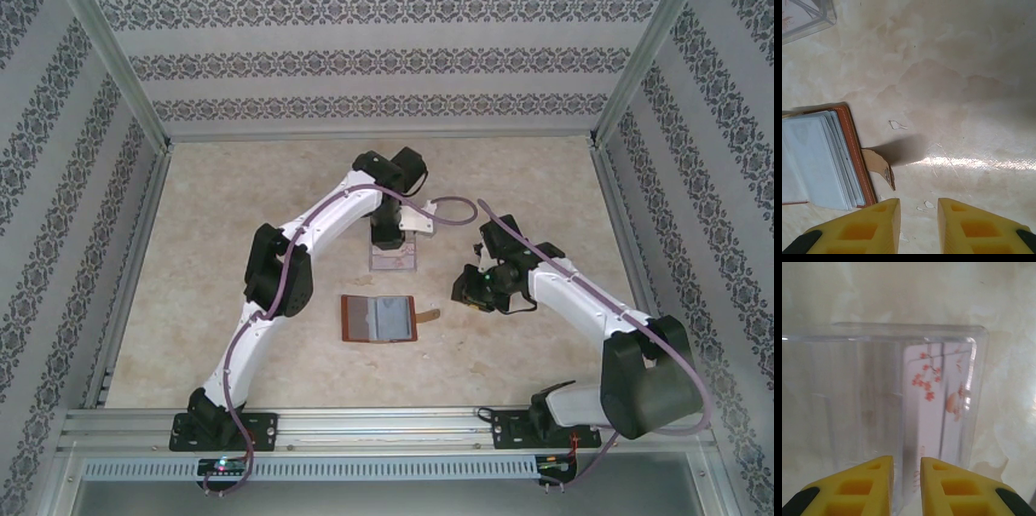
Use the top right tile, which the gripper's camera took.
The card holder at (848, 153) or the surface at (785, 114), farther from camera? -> the surface at (785, 114)
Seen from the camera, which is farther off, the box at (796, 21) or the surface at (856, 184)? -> the surface at (856, 184)
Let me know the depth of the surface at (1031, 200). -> ~5.2 inches
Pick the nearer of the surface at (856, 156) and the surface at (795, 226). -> the surface at (856, 156)
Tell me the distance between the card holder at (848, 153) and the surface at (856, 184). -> ~1.2 inches
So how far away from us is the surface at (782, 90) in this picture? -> ~8.5 inches
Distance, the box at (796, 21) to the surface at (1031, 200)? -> ~8.6 inches
